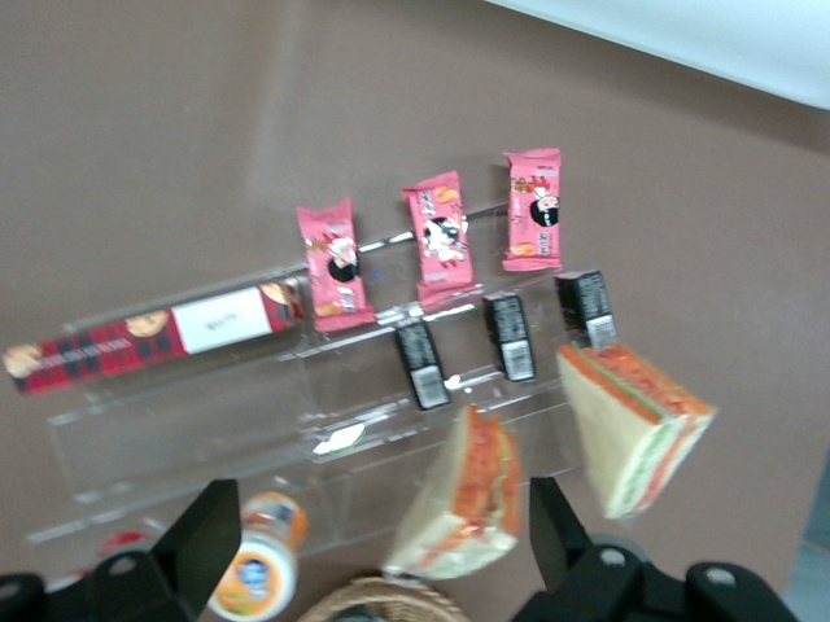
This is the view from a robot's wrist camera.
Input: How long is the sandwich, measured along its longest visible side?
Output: approximately 0.117 m
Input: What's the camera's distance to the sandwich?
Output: approximately 0.315 m
